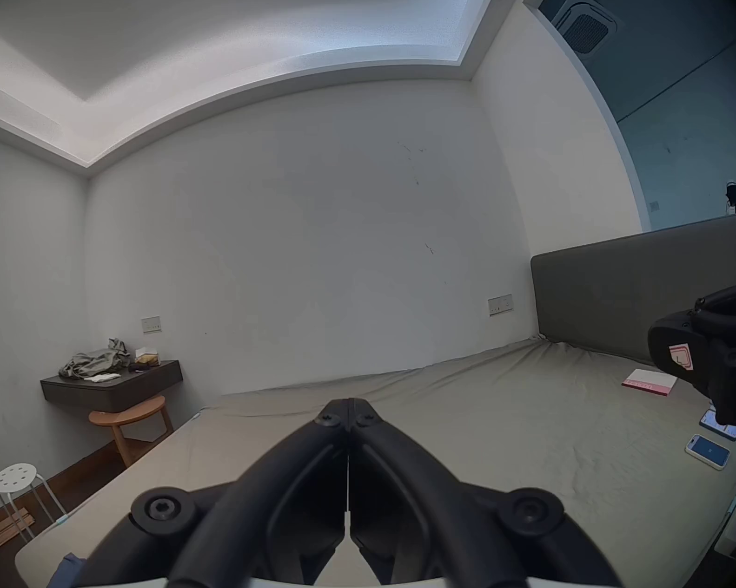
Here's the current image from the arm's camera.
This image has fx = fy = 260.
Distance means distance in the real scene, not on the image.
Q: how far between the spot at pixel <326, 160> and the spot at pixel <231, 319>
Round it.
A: About 1.08 m, straight-line.
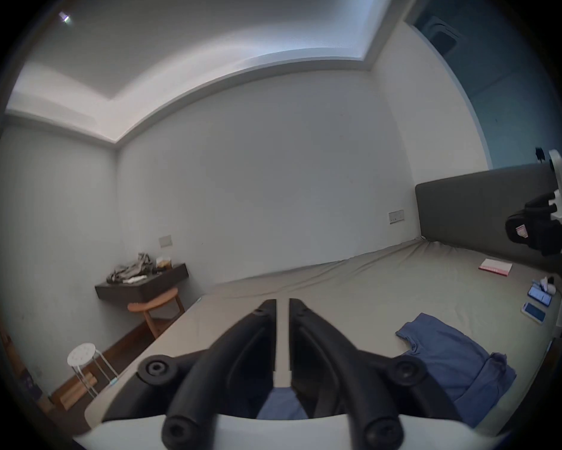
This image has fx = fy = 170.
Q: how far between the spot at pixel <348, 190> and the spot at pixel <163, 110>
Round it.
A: About 2.03 m, straight-line.
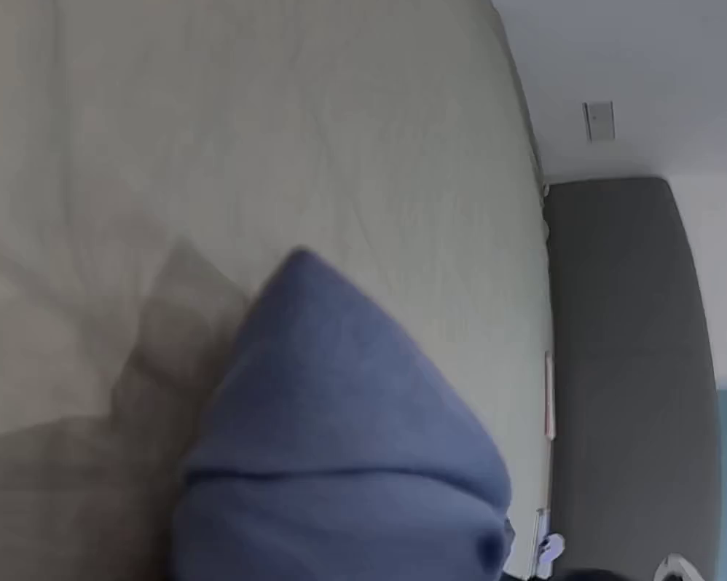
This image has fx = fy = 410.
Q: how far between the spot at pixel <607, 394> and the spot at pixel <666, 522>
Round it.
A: About 0.40 m, straight-line.
